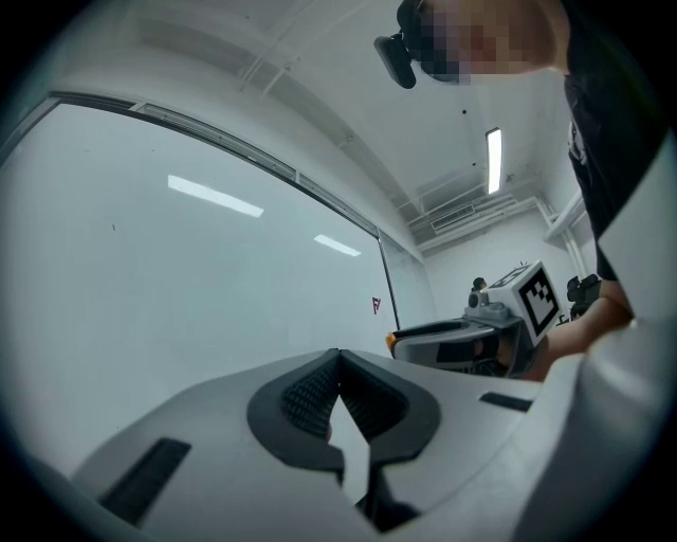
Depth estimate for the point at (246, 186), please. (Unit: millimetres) 294 millimetres
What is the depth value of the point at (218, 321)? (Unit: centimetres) 19.0 centimetres
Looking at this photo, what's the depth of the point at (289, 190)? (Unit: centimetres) 39.5 centimetres
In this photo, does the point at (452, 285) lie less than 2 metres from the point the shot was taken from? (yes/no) No
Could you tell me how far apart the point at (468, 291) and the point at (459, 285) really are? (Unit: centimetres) 24.6 centimetres
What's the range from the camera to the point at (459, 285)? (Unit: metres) 3.232 metres
